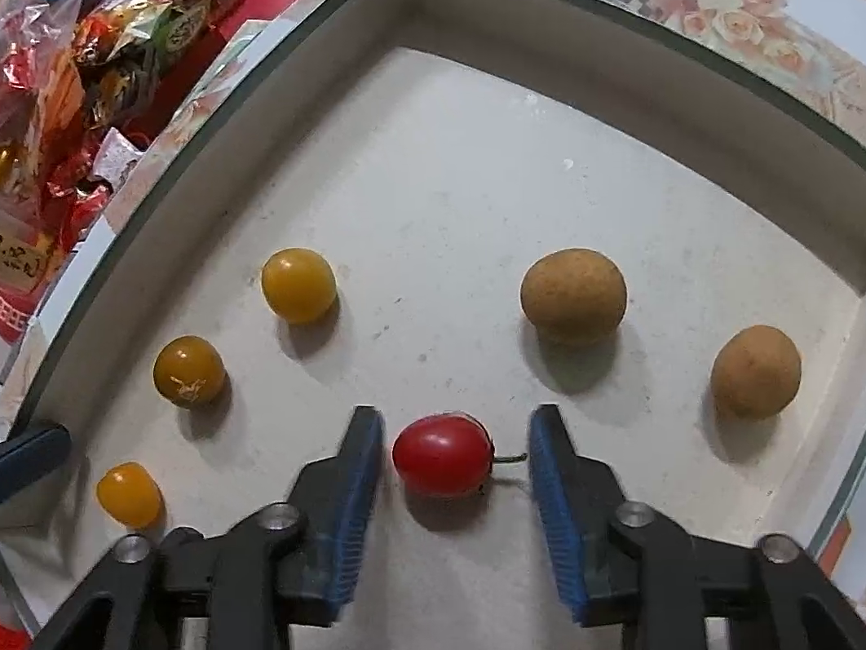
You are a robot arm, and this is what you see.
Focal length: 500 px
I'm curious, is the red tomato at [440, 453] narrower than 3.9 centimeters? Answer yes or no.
Yes.

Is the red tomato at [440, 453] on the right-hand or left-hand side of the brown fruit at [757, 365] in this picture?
left

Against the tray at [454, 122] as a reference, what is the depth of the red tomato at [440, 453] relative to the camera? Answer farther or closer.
closer

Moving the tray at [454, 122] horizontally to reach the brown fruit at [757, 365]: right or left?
right

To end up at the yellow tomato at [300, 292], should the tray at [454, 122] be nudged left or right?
left

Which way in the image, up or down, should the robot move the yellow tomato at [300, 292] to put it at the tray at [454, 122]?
up

